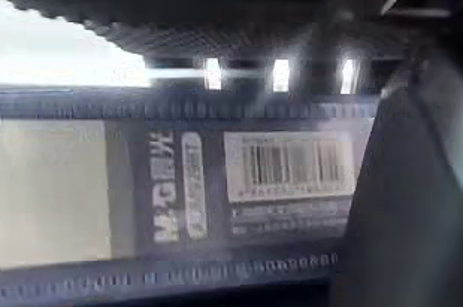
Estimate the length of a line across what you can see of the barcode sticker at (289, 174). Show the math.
True span ≈ 1.3 cm
Opposite edges: (288, 131), (291, 200)
Span in the image = √((291 − 288)² + (200 − 131)²) = 69 px
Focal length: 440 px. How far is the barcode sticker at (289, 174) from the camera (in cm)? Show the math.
Depth = focal length × true span ÷ span in the image = 440 × 1.3 ÷ 69 = 8.3 cm
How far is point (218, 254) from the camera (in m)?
0.081
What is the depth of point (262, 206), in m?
0.084
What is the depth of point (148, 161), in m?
0.080
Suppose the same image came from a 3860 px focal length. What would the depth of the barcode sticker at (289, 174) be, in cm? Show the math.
Depth = focal length × true span ÷ span in the image = 3860 × 1.3 ÷ 69 = 72.7 cm
